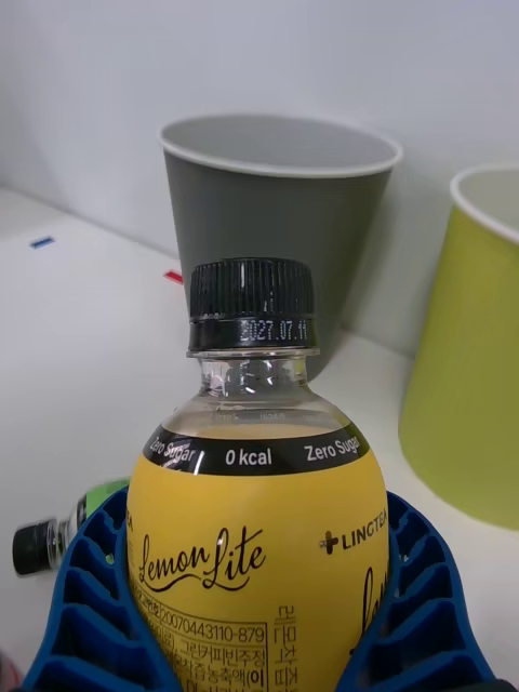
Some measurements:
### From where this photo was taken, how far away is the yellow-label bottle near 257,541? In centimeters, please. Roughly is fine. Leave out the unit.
9

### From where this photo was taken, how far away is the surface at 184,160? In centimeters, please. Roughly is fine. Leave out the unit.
30

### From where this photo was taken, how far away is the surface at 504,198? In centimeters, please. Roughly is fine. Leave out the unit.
33

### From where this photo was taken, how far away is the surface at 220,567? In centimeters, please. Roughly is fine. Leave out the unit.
9

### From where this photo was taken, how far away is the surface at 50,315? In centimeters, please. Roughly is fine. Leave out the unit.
51

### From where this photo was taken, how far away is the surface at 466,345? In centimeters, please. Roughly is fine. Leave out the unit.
27

